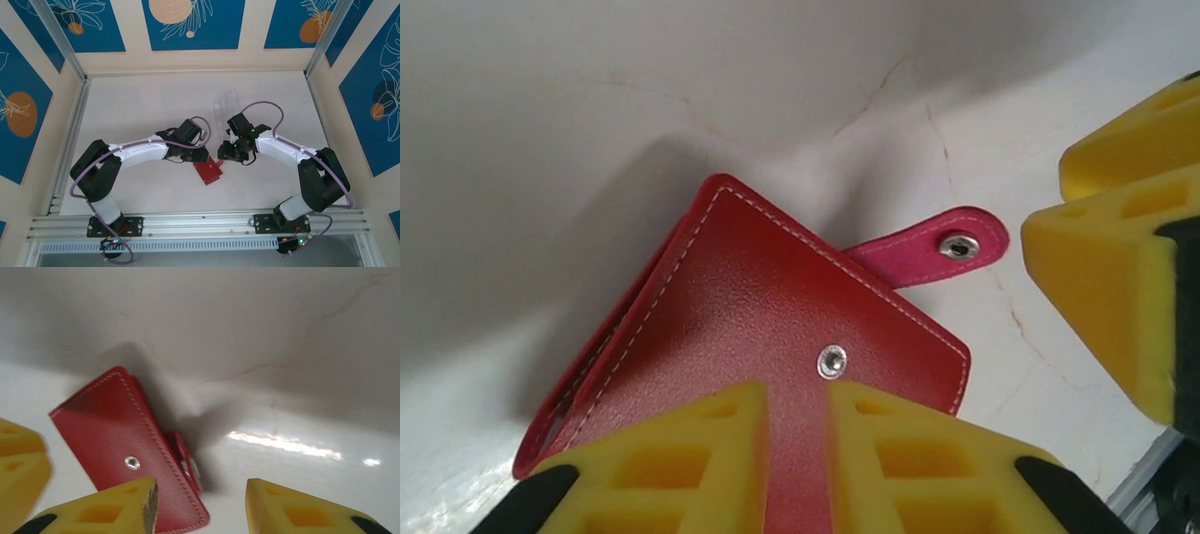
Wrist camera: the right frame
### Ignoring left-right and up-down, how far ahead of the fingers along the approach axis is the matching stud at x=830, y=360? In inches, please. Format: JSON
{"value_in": 1.5}

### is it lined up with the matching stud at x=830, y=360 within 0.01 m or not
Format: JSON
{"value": false}

